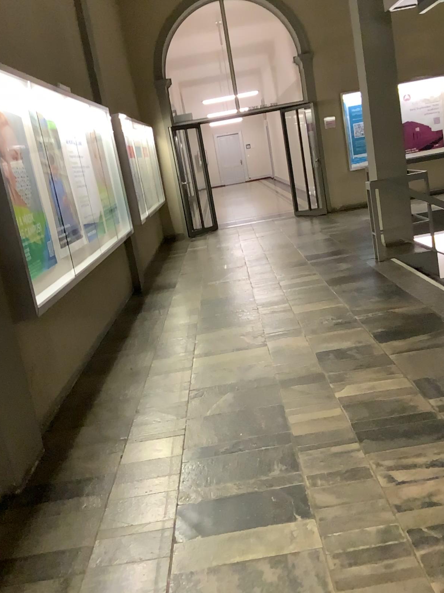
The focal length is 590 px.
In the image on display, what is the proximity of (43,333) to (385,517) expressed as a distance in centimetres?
233

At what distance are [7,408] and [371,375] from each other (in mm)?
2091

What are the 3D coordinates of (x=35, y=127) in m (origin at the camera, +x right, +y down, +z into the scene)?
(-1.37, -1.23, 4.29)

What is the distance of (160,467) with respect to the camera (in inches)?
117

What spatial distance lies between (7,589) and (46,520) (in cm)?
43

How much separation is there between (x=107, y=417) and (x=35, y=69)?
118 inches

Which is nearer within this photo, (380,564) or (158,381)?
(380,564)

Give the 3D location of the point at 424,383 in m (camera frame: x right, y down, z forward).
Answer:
(1.16, 0.50, 3.38)

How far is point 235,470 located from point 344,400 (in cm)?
84

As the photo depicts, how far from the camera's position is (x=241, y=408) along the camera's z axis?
3502mm

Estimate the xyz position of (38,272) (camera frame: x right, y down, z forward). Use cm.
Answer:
(-122, -16, 392)

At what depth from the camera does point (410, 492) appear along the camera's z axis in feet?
7.95

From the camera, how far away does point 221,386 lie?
3.88 meters

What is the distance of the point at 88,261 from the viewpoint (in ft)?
15.6

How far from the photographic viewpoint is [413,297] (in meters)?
4.91

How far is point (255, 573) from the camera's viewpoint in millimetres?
2146

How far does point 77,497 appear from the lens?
9.33 feet

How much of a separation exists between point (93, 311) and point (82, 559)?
2808 millimetres

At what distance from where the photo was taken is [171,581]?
2168 mm
